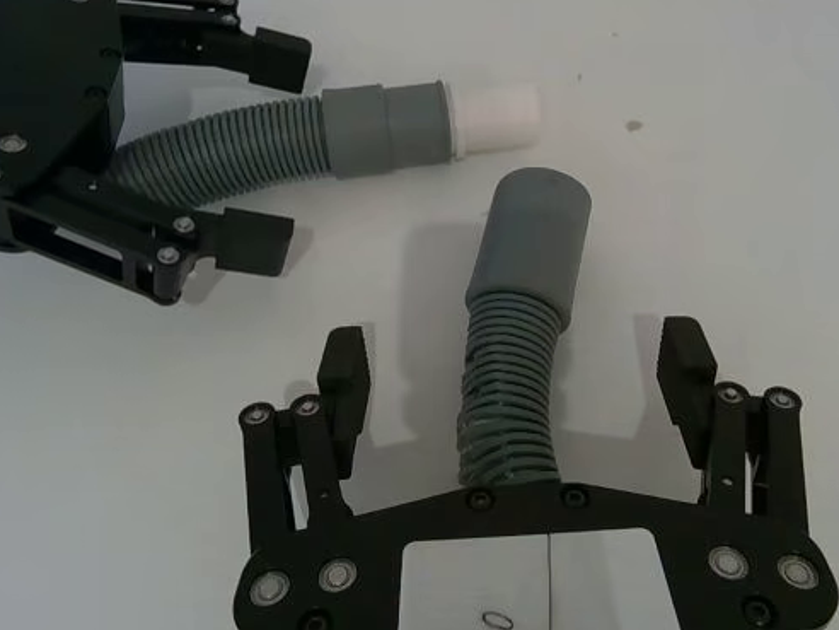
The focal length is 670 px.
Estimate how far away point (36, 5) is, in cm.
15.9
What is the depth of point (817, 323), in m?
0.172
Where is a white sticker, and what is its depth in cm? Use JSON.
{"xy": [567, 608], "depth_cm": 9.7}
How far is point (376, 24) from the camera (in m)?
0.233
